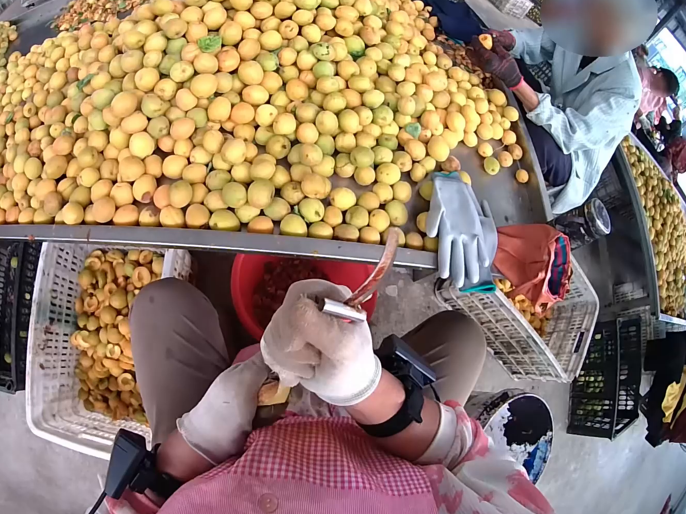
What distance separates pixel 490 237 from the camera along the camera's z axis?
1.695ft

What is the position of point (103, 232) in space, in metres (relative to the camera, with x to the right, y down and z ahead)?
(-0.351, -0.044, 0.373)

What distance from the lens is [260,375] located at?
0.271 m

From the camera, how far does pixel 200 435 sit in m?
0.229

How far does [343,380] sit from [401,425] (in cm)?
9.6

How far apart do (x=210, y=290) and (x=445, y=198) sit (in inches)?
25.14

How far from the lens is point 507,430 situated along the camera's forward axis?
2.473ft

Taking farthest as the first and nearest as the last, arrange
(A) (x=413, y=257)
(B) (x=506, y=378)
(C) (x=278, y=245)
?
(B) (x=506, y=378) > (A) (x=413, y=257) > (C) (x=278, y=245)

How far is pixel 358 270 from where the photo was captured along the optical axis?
688mm

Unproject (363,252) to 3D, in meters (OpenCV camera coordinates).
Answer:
(0.029, -0.007, 0.466)

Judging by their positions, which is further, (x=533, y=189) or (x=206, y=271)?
(x=206, y=271)

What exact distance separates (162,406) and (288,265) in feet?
1.836

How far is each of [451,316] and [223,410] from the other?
1.357 feet

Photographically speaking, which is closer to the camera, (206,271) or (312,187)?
(312,187)

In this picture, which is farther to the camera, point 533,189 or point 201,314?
point 533,189

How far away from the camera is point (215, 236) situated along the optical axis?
16.50 inches

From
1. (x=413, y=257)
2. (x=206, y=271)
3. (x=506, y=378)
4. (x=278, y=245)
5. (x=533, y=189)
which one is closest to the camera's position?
(x=278, y=245)

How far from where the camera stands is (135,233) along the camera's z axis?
0.388m

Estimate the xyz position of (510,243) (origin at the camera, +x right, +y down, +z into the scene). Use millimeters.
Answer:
(309, -30, 525)

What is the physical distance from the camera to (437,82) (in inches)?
22.45

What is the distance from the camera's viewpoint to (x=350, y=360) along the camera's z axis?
212 mm

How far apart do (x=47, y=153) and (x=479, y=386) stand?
132.1 cm

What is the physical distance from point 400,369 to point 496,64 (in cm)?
72.6
